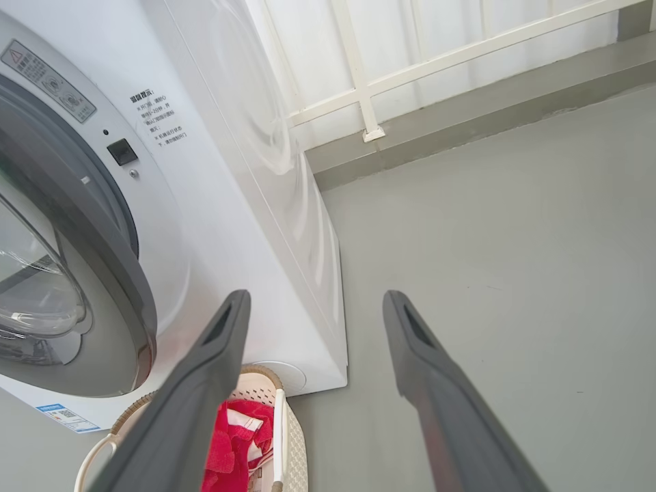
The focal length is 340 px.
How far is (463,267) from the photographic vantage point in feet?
2.270

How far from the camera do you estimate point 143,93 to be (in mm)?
272

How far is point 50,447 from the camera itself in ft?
2.236

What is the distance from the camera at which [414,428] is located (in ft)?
1.578

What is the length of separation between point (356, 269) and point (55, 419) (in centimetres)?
70.2

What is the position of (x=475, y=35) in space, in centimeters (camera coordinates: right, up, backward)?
(45.0, 64.5, -103.0)

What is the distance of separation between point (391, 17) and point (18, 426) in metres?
1.530

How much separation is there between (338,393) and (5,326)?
49.8cm

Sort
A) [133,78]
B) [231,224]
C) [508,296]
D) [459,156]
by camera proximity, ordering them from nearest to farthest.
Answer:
[133,78] → [231,224] → [508,296] → [459,156]

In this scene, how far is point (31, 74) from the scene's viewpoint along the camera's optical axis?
27.2cm

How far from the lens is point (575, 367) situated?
475 mm

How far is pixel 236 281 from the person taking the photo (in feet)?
1.307

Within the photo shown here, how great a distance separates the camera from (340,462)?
1.563 ft

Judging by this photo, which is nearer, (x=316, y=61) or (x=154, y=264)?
(x=154, y=264)

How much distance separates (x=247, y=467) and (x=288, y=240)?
1.063 ft

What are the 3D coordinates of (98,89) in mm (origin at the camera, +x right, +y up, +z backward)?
(-207, 141, -282)

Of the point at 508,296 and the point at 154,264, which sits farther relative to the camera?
the point at 508,296

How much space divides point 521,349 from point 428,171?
2.116 ft

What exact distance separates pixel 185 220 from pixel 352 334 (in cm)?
41.1

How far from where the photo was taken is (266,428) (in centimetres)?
48.0

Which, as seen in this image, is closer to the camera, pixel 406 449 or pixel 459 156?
pixel 406 449

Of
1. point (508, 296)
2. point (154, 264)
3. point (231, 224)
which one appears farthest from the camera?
point (508, 296)

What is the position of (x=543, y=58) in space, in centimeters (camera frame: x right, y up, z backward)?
(70.3, 61.3, -110.5)
